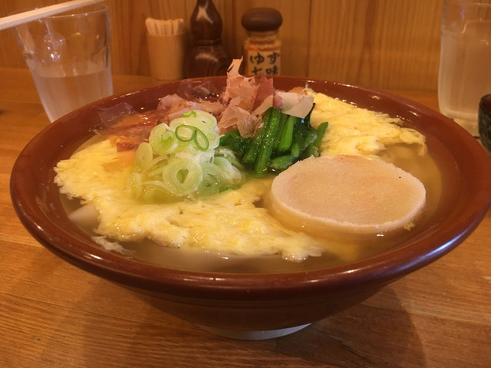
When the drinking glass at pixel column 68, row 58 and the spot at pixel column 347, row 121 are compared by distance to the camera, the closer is the spot at pixel column 347, row 121.
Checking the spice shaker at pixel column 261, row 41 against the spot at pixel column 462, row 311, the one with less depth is the spot at pixel column 462, row 311.
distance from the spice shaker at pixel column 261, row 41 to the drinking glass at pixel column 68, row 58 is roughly 6.4 inches
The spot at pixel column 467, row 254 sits 15.9 inches from the camera.
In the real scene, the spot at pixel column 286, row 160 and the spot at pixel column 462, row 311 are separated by 5.2 inches, point to point.
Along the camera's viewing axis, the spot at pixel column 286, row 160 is 15.8 inches out.
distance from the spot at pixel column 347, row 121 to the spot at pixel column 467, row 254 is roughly 4.4 inches
